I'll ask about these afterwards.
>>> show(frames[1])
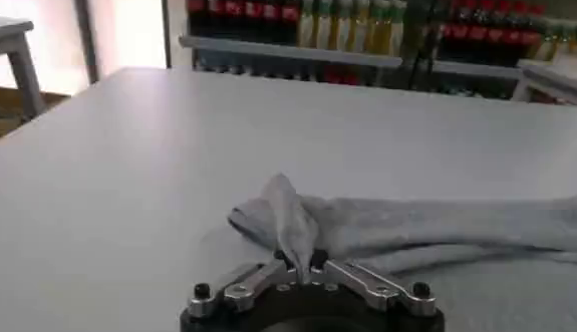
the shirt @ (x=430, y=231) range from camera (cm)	25
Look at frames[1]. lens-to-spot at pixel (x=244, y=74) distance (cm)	141
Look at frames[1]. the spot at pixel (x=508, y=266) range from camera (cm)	24
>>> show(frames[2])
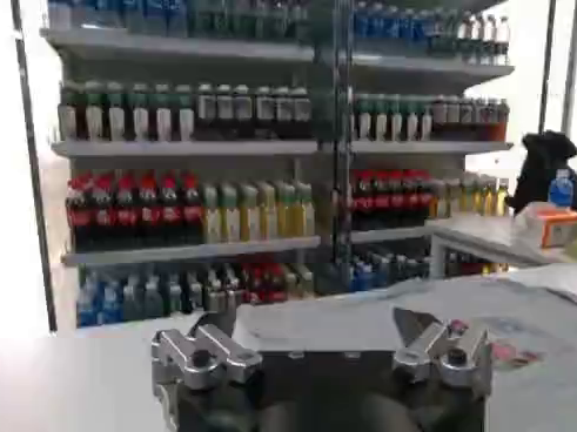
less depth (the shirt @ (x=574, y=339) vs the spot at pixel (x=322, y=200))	shirt @ (x=574, y=339)
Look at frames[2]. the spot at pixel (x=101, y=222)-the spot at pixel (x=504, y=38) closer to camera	spot at pixel (x=101, y=222)
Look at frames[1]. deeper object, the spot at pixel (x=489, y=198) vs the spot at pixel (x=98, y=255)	spot at pixel (x=489, y=198)
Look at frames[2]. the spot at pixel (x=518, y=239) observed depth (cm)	115
